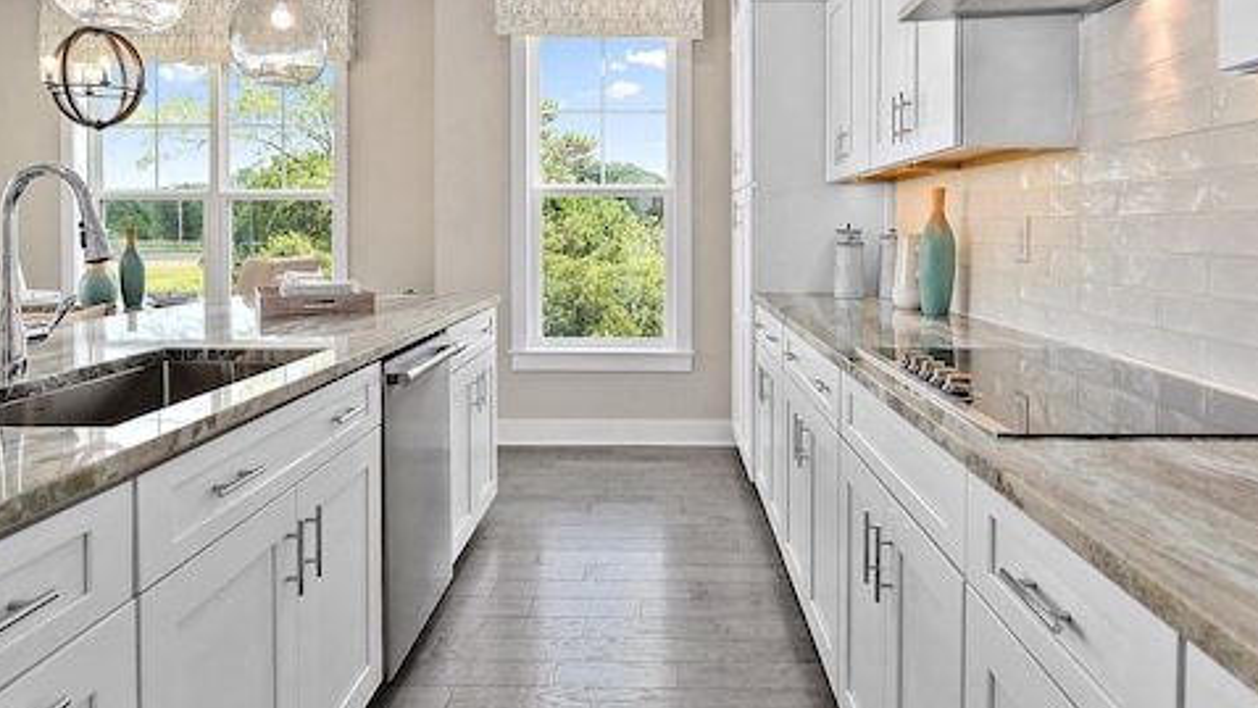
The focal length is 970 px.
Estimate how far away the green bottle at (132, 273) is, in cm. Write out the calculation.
Endpoints: (132, 227), (132, 311)
True span ≈ 30.0 cm
Span in the image = 311 − 227 = 84 px
Depth = focal length × true span ÷ span in the image = 970 × 30.0 ÷ 84 = 346.4 cm
